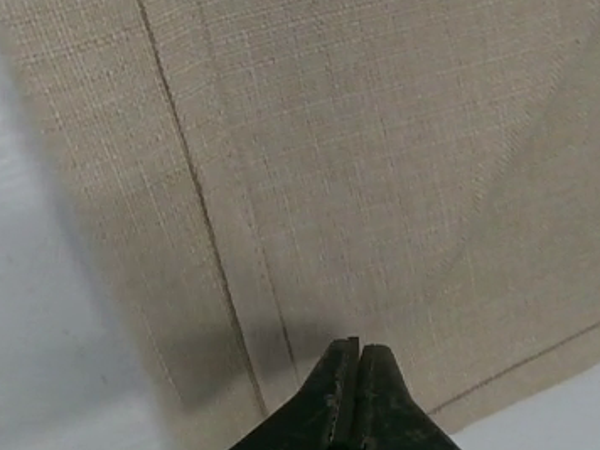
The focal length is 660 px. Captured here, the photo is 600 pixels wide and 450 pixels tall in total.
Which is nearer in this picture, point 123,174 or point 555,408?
point 123,174

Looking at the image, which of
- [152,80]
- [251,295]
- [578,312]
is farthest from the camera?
[578,312]

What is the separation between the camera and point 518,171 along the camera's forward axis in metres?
0.172

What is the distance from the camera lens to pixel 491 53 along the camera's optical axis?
159mm

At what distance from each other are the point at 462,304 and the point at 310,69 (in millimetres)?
78

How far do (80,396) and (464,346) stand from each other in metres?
0.103

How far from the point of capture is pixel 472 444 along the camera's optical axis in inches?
8.02

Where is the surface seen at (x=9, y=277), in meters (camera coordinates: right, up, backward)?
(-0.060, -0.011, -0.145)

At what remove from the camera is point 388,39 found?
0.492 ft

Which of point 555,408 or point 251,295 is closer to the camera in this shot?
point 251,295

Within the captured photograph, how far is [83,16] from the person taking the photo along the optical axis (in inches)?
5.19

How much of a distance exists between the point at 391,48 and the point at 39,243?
0.087m

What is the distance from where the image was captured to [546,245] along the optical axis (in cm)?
18.4

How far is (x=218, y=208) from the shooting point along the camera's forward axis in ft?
0.495

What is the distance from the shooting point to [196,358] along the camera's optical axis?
162 millimetres

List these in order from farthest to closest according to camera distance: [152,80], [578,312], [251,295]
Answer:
[578,312] → [251,295] → [152,80]

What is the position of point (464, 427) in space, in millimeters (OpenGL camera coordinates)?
(51, -63, -197)

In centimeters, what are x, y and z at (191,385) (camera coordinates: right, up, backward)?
(-2.6, -3.9, -16.4)

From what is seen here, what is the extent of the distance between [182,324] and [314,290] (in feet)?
0.106

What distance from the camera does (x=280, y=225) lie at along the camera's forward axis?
0.513ft

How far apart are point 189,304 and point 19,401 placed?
4.3 cm

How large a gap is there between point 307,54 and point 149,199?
0.150ft

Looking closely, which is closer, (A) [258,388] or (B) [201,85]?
(B) [201,85]
